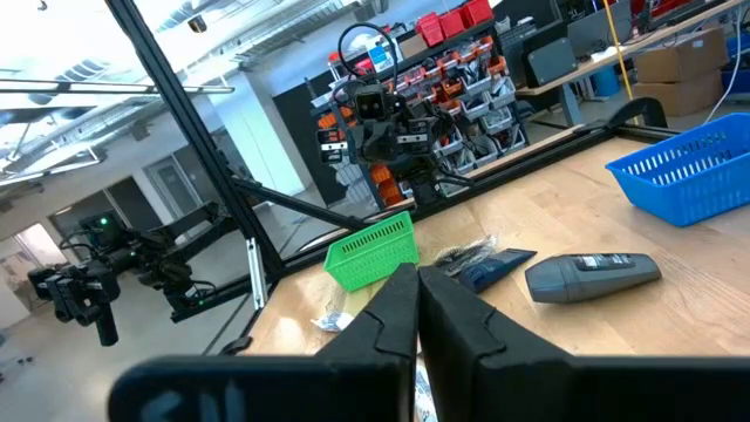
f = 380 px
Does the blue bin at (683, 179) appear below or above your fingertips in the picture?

above

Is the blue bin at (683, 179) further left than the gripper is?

no

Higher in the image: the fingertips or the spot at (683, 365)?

the fingertips

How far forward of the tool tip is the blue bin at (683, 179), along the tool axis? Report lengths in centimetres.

25.6cm

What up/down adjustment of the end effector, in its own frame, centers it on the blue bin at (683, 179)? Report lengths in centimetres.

down 4.1cm

